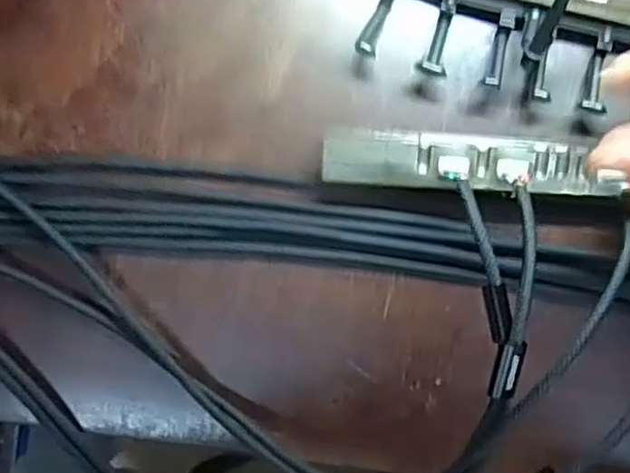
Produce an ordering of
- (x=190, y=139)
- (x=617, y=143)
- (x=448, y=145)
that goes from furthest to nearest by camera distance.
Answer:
(x=190, y=139)
(x=448, y=145)
(x=617, y=143)

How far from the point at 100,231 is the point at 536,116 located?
0.177 metres

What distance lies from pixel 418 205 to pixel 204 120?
8.9 centimetres

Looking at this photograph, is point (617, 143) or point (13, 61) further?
point (13, 61)

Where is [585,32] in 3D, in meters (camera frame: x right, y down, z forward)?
(0.101, -0.076, 0.248)

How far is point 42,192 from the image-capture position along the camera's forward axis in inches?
11.05

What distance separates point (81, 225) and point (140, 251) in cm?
2.3

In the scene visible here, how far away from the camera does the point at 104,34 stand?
0.275 meters

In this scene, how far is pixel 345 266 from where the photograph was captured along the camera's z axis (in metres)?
0.274

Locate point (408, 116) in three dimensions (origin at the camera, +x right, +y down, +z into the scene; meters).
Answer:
(0.038, -0.046, 0.267)

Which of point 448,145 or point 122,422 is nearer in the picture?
point 448,145

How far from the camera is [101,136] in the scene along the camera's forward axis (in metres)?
0.278

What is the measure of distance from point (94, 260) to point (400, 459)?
149mm

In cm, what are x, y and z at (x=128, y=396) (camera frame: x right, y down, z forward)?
(-7.6, 6.7, 28.9)

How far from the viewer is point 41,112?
0.915 feet

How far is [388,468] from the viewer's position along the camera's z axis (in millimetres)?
281

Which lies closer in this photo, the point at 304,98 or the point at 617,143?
the point at 617,143

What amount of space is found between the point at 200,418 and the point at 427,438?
9.5cm

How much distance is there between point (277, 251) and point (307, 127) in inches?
1.99

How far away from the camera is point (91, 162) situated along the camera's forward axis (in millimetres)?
280

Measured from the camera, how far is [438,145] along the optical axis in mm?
250

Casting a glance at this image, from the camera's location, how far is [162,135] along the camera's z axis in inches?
10.84

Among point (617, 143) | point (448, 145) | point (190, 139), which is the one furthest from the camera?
point (190, 139)
